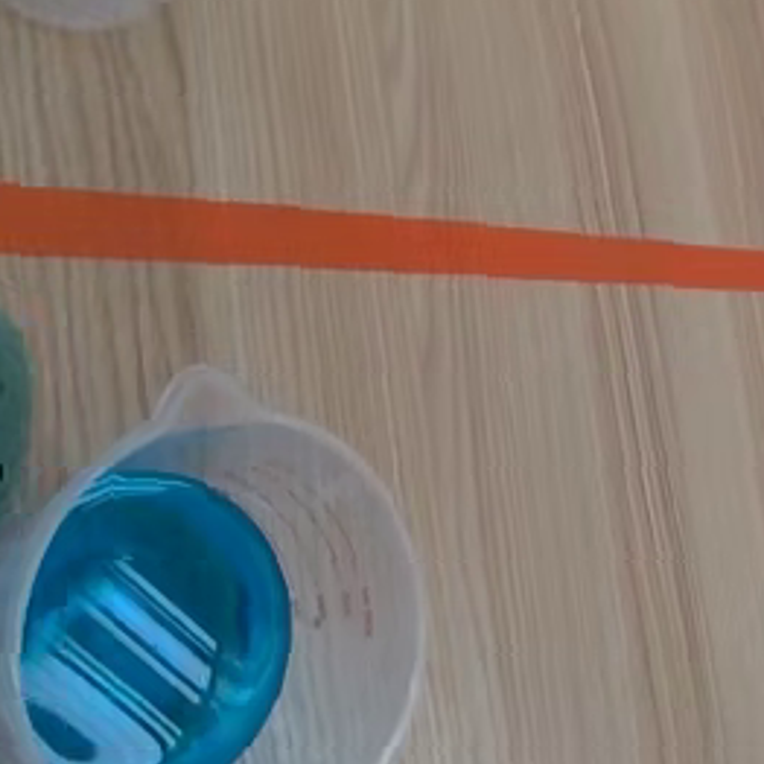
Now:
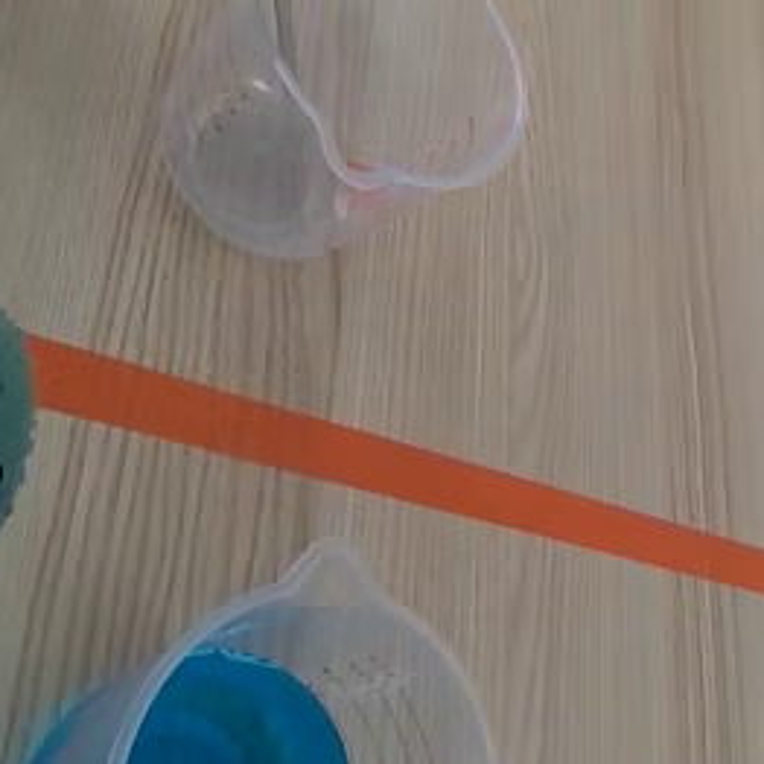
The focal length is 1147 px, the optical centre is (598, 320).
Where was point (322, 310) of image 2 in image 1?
[161, 76]
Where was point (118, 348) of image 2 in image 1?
out of view
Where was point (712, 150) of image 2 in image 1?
out of view
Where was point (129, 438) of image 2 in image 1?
out of view
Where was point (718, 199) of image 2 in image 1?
out of view
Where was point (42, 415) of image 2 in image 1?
out of view
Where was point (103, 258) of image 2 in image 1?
out of view
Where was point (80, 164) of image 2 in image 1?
out of view
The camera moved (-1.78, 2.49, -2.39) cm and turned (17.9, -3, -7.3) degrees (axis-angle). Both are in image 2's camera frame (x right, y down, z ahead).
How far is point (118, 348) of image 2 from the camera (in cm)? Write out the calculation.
Match in image 1: out of view, so can't triangulate
Estimated depth ~ 33.3 cm
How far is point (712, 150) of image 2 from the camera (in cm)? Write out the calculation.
Match in image 1: out of view, so can't triangulate
Estimated depth ~ 59.1 cm
